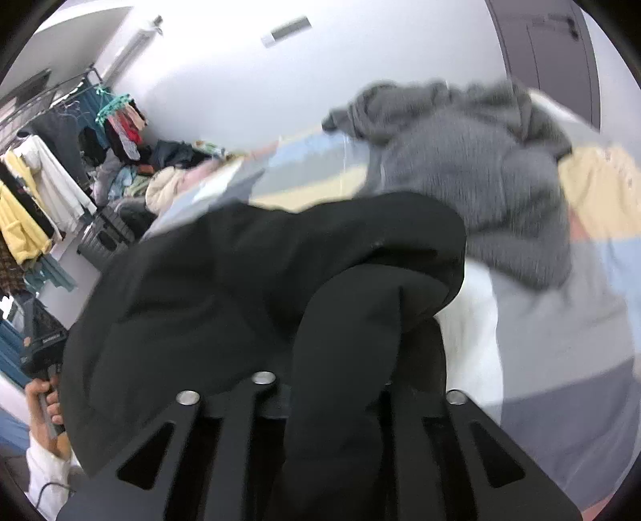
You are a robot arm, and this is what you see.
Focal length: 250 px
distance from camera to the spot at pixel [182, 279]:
14.8 centimetres
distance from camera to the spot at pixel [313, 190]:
47.5 centimetres
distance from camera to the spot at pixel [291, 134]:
162.9 centimetres
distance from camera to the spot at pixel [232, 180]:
74.7 centimetres
